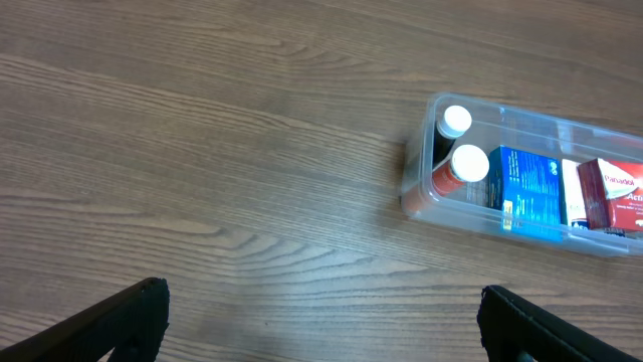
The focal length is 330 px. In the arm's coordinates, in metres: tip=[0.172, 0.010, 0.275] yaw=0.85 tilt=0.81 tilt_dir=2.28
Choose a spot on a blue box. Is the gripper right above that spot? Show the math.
Blue box: at (523, 171)
Going straight down, the gripper lands at: (282, 297)
Error right in the image ≈ 0.298 m
Error up in the image ≈ 0.154 m
Image right, in the arm's axes = (cos(yaw), sin(yaw)) = (cos(0.85), sin(0.85)) = (0.660, 0.751)
Image up, in the arm's axes = (-sin(yaw), cos(yaw)) = (-0.751, 0.660)
Move = error right * image right + error up * image up = 0.298 * (0.660, 0.751) + 0.154 * (-0.751, 0.660) = (0.081, 0.325) m
Goal = tip + move = (0.172, 0.010) + (0.081, 0.325) = (0.253, 0.335) m
Length of the move = sqrt(0.081^2 + 0.325^2) = 0.335 m
Lined up (within 0.02 m)? 0.335 >= 0.02, so no
